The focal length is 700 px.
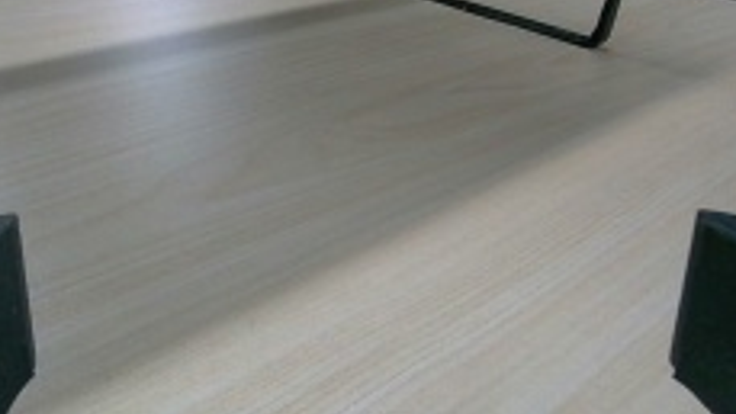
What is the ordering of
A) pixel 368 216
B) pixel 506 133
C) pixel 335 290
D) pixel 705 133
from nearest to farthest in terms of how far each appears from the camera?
pixel 335 290 → pixel 368 216 → pixel 506 133 → pixel 705 133

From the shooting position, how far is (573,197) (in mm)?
276

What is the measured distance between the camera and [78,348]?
0.582 feet

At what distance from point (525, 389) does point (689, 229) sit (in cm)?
11.7

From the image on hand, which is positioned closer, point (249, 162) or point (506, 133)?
point (249, 162)

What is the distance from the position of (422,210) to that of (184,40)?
0.21 meters

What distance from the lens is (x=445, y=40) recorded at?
0.43 m

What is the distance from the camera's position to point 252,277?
8.36 inches

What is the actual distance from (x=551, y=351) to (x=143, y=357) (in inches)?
4.36

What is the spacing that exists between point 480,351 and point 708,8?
463 millimetres

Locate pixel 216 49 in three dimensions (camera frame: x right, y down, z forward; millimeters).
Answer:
(-85, -88, 383)

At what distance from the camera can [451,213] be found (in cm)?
25.7

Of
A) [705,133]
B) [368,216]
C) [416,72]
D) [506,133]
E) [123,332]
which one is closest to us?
[123,332]

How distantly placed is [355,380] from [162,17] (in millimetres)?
319

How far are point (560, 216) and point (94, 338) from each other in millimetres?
167

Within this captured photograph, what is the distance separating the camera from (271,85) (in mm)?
344

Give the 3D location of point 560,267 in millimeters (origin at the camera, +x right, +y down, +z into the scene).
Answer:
(62, 20, 235)

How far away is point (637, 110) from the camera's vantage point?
1.184 feet

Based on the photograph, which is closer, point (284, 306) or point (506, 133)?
point (284, 306)

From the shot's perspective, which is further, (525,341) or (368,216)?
(368,216)

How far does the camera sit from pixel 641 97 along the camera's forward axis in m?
0.38

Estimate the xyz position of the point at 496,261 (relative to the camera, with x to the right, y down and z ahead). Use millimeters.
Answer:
(41, 18, 234)

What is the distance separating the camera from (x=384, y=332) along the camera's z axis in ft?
0.65
